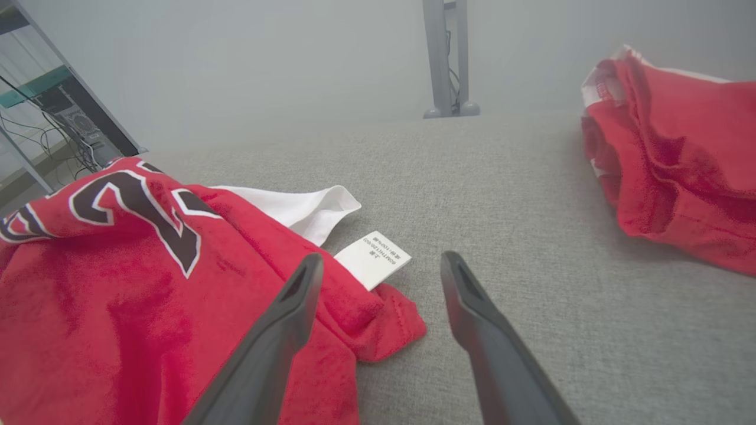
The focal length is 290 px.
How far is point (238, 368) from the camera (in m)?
0.061
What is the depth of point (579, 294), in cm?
14.1
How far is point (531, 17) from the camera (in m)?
0.482
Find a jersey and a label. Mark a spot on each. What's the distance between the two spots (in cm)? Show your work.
Jersey: pixel (117, 283), depth ≈ 15.8 cm
Label: pixel (371, 259), depth ≈ 14.5 cm
Offset in the image plane ≈ 14.2 cm
Depth offset = 15.8 − 14.5 = 1.3 cm
Straight-line distance = √(offset in the image plane² + depth offset²) = √(14.2² + 1.3²) = 14.3 cm
